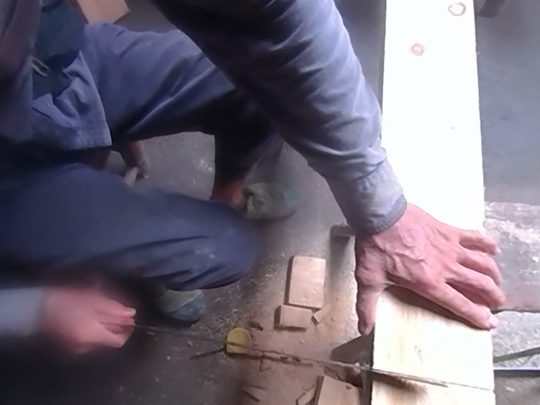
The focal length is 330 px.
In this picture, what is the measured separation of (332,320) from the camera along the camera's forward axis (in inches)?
32.97

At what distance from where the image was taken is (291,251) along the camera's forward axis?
885mm

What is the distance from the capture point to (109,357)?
2.441 feet

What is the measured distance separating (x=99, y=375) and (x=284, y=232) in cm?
56.0

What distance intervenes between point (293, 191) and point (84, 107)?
605mm

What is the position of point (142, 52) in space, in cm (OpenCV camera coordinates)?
(-17.8, -20.9, 45.0)

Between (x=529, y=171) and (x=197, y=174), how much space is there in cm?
111.0

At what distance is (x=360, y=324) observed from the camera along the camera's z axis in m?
0.377

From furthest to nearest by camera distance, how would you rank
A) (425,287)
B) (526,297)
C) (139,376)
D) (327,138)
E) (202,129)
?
1. (139,376)
2. (202,129)
3. (526,297)
4. (425,287)
5. (327,138)

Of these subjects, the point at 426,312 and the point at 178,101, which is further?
the point at 178,101

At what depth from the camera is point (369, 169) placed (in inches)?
12.97

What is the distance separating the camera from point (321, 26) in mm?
265

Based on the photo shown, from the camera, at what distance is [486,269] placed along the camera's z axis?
0.376 metres

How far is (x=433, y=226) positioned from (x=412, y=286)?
0.069 meters

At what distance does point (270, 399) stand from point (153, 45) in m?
0.758

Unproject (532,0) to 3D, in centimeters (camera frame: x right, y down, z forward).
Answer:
(97.5, -75.6, 134.6)

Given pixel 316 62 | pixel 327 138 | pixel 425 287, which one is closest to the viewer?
pixel 316 62

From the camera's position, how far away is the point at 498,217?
448 millimetres

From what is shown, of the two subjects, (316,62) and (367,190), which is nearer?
(316,62)

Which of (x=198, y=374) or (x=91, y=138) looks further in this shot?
(x=198, y=374)

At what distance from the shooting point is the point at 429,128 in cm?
47.0

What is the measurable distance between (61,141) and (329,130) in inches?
13.03

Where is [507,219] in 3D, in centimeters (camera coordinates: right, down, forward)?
(29.6, 2.1, 44.9)
